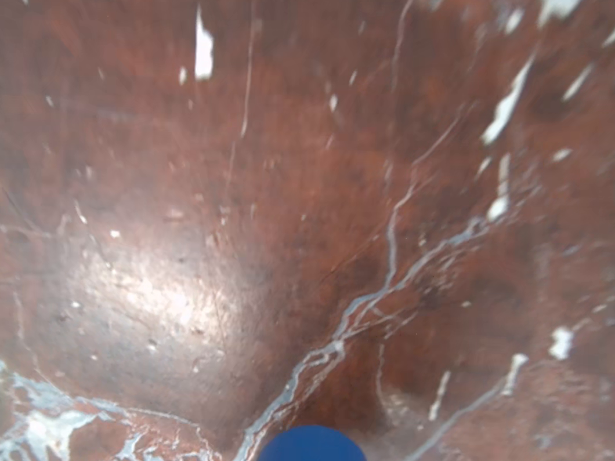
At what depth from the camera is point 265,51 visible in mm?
99

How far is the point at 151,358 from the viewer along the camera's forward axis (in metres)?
0.111

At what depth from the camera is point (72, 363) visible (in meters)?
0.112

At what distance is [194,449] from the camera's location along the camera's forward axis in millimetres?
115

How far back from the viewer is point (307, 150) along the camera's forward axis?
0.102 m

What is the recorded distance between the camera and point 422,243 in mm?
104

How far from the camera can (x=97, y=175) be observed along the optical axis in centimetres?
10.5

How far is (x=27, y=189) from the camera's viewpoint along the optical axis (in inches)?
4.16

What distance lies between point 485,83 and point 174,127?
0.077m

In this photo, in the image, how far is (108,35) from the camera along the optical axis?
0.328 feet

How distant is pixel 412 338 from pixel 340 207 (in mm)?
40

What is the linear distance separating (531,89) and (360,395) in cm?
8.7

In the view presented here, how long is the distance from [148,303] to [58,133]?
0.047 m

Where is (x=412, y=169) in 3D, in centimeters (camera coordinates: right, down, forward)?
(2.6, -1.4, 10.2)

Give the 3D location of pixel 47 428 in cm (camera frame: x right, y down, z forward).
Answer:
(-8.1, 5.8, 11.6)

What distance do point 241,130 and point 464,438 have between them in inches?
4.09

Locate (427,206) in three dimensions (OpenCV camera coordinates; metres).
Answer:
(0.031, -0.005, 0.103)

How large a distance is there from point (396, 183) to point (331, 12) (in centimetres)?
4.0
